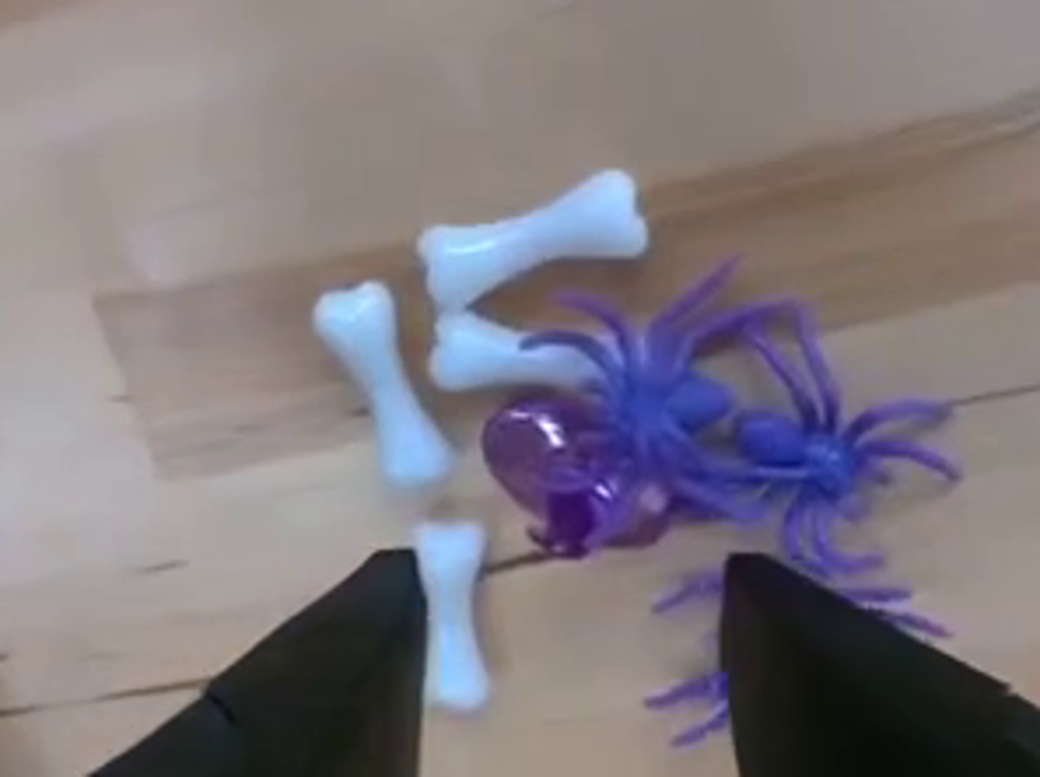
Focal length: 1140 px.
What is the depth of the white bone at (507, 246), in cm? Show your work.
Real span ≈ 2.4 cm
Edge pixels: (427, 271), (635, 209)
Span in pixels = √((635 − 427)² + (271 − 209)²) = 217 px
Depth = focal length × real span / span in pixels = 1140 × 2.4 / 217 = 12.6 cm
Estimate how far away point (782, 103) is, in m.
0.117
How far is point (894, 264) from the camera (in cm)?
12.0
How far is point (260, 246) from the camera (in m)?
0.130
